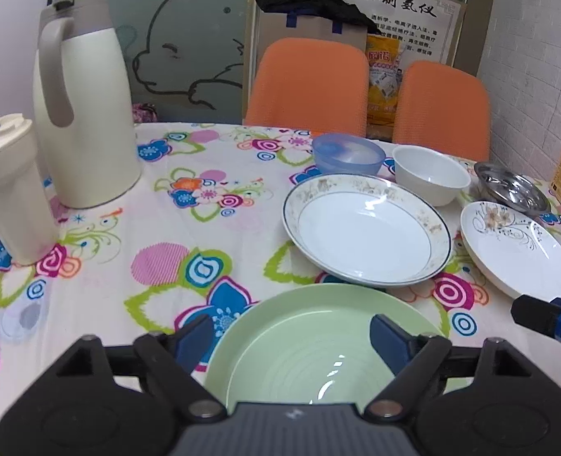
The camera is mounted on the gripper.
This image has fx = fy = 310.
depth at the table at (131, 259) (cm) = 27.1
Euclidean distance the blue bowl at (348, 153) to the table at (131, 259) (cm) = 31.7
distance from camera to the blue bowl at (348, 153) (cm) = 42.6
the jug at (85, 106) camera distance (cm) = 26.1
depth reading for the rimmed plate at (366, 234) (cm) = 31.6
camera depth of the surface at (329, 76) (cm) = 84.4
